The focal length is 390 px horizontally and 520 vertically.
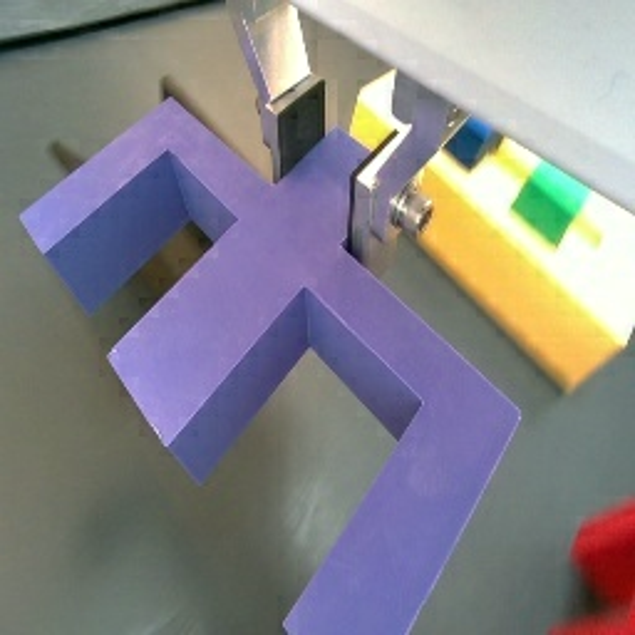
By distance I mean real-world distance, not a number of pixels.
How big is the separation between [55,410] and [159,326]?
5.16 inches

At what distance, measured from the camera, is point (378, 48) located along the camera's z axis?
0.256ft

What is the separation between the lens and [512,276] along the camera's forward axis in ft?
0.925

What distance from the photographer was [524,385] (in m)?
0.282

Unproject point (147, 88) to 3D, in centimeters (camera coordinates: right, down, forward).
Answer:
(-14.5, -15.3, 34.3)

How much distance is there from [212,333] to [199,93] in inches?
11.79

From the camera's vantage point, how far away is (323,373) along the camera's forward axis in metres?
0.250

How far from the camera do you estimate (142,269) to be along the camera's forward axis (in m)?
0.209

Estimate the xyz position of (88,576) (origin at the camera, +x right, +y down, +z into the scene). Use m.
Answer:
(-0.101, 0.088, 0.174)

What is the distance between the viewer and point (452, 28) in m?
0.066

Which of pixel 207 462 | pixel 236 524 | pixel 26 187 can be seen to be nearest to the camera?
pixel 207 462

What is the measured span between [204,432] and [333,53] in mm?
427

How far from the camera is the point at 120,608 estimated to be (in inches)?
6.74

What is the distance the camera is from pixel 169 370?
0.356ft

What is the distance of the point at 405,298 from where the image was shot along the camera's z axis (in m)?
0.295

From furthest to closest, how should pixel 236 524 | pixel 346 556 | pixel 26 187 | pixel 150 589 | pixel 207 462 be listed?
pixel 26 187 → pixel 236 524 → pixel 150 589 → pixel 207 462 → pixel 346 556

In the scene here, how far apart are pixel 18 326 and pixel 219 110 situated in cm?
21.3

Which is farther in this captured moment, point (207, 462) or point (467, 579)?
point (467, 579)

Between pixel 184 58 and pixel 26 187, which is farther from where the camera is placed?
pixel 184 58

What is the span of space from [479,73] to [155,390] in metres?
0.095

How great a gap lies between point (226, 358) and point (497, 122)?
0.257 feet

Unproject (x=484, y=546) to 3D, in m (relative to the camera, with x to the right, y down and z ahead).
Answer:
(0.100, 0.099, 0.221)

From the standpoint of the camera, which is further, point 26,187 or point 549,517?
point 26,187
